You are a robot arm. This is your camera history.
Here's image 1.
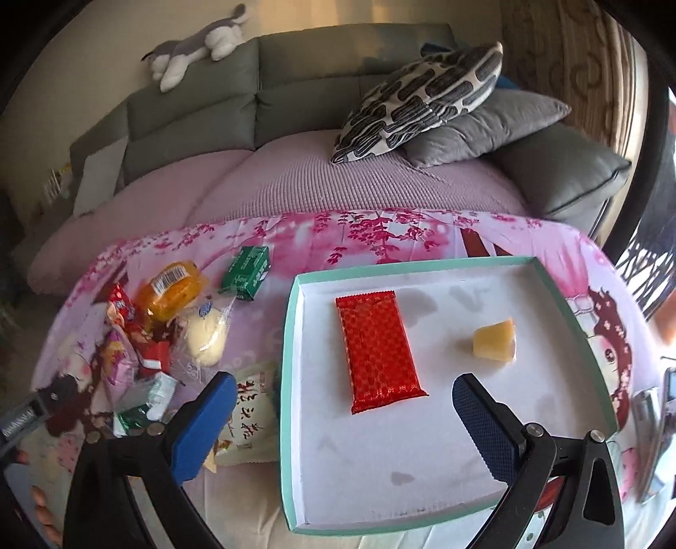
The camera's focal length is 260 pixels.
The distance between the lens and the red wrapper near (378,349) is 21.9 cm.
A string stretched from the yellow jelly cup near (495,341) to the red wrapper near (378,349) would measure 10.1 cm.
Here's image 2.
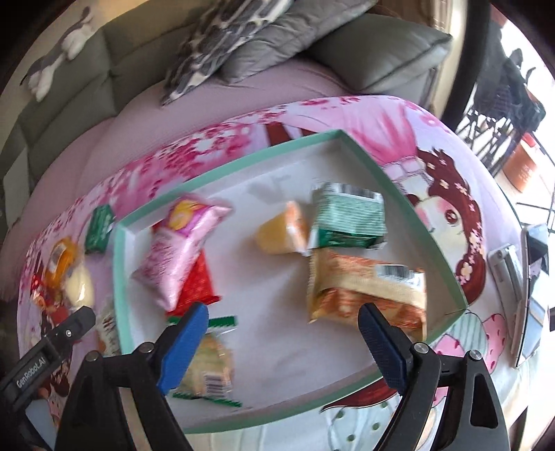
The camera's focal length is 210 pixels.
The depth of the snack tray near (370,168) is 20.1 cm.
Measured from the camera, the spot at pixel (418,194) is 20.0 cm away.
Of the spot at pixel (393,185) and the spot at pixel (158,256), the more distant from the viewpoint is the spot at pixel (393,185).
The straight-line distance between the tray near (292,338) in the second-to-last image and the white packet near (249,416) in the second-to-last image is 7.8 cm.
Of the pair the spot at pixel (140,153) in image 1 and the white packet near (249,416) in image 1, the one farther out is the spot at pixel (140,153) in image 1.
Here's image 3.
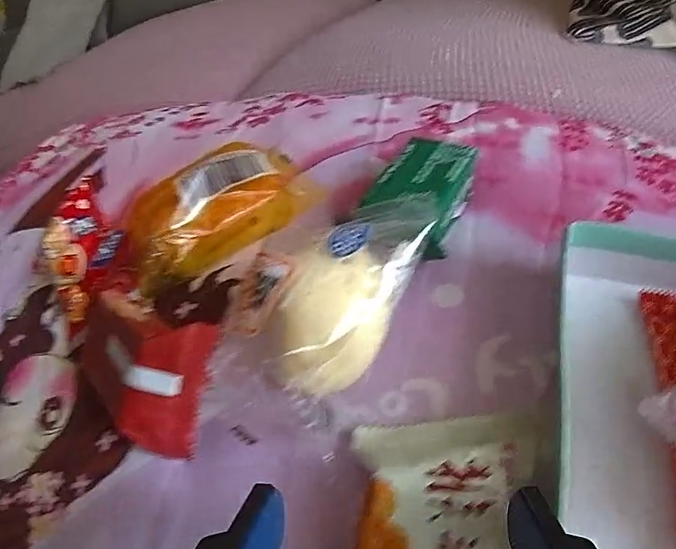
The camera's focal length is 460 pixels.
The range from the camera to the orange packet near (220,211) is 22.6 cm.
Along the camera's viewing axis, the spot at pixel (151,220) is 21.7 cm out.
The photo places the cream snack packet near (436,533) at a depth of 11.5 cm.
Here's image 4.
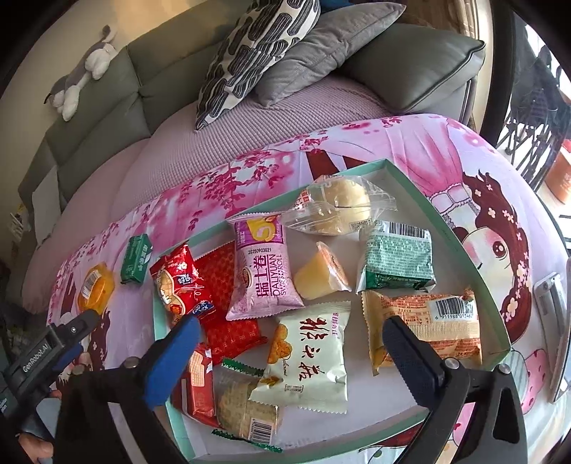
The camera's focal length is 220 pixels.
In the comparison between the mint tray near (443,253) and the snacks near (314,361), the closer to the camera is the snacks.
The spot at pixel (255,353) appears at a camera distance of 17.2 cm.
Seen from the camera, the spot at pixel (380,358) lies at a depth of 13.1 cm.
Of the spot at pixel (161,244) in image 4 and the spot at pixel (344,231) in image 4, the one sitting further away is the spot at pixel (161,244) in image 4.
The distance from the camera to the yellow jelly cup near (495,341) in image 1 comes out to 18.7 cm.
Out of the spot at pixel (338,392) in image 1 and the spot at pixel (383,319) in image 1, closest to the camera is the spot at pixel (338,392) in image 1.
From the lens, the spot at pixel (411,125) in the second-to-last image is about 30.6 cm away.
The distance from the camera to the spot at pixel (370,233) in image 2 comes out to 16.2 cm.
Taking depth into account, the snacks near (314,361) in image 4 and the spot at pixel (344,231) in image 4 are 10.0 cm apart.
